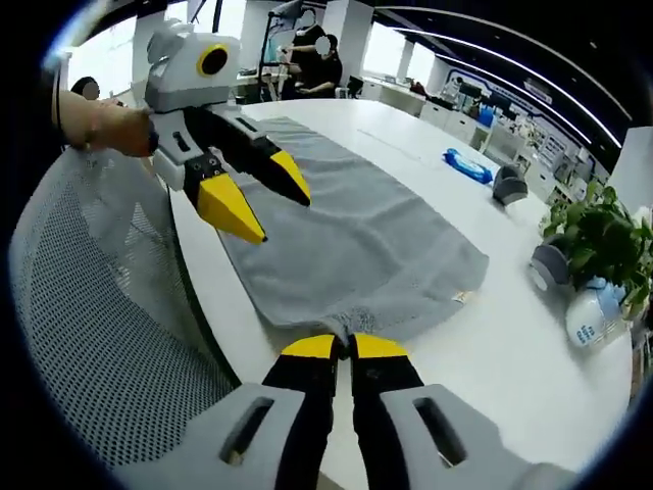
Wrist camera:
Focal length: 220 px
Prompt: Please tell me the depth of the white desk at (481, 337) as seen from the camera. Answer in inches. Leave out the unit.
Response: 8.3

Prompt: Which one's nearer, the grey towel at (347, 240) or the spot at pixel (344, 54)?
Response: grey towel at (347, 240)

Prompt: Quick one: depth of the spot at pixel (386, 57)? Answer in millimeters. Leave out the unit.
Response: 4037

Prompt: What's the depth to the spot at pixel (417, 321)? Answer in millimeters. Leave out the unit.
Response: 218

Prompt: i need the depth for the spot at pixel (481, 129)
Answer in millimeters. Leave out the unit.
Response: 2014

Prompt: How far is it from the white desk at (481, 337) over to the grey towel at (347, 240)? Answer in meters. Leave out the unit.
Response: 0.225

